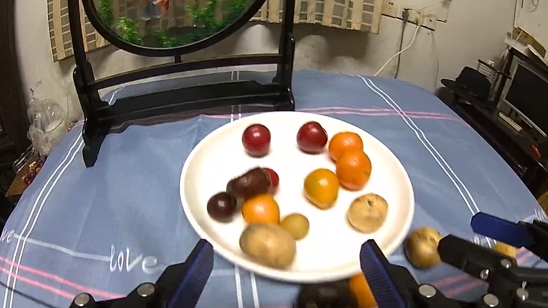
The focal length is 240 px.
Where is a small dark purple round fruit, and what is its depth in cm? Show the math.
Position in the image: (221, 206)
Edge pixels: (216, 220), (226, 192)
Span in pixels = √((226 - 216)² + (220 - 192)²) = 30 px
Real span ≈ 2.8 cm
Depth = focal length × real span / span in pixels = 240 × 2.8 / 30 = 22.4 cm
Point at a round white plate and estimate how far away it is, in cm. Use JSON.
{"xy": [328, 254], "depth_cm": 21.4}
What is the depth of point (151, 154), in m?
0.304
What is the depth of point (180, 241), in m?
0.218
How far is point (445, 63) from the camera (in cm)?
101.0
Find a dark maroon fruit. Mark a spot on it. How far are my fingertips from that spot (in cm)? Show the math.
Where the fingertips would meet: pixel (285, 241), depth ≈ 13.1 cm
Dark maroon fruit: pixel (256, 137), depth ≈ 29.4 cm
Forward = object depth - fingertip depth = 29.4 - 13.1 = 16.3 cm
Right of the fingertips ≈ -3.6 cm
Down from the fingertips ≈ -8.5 cm
Straight-line distance = √(forward² + right² + down²) = √(16.3² + (-3.6)² + (-8.5)²) = 18.7 cm
